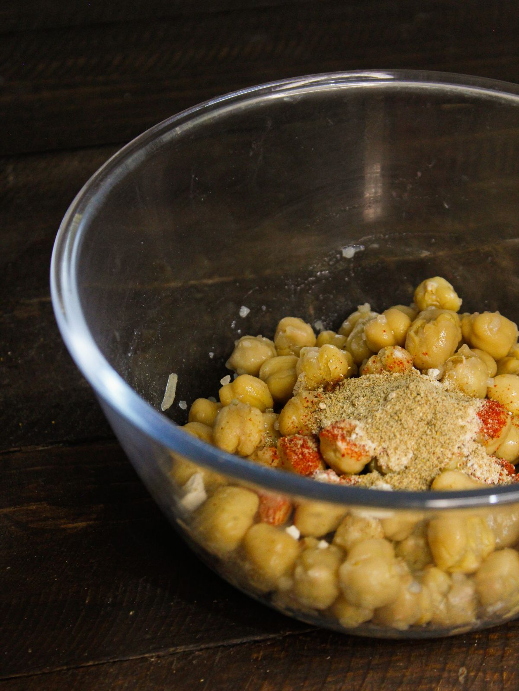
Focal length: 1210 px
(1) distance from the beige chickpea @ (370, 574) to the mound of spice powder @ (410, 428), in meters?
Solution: 0.037
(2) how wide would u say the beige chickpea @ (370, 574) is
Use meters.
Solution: 0.010
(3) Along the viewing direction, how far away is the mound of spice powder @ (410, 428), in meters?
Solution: 0.230
